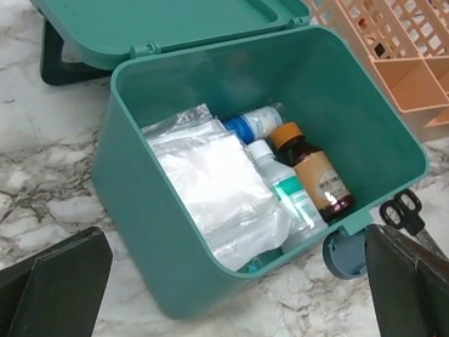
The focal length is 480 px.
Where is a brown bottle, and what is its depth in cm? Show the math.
Position in the image: (316, 171)
Opposite edges: (300, 178), (327, 160)
Size in the image = sqrt((327 - 300)^2 + (178 - 160)^2) = 32 px
Real size ≈ 3.1 cm
Distance from the camera = focal length * real size / size in the image = 480 * 3.1 / 32 = 46.5 cm
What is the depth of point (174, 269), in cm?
30.9
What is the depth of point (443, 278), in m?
0.098
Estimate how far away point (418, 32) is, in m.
0.608
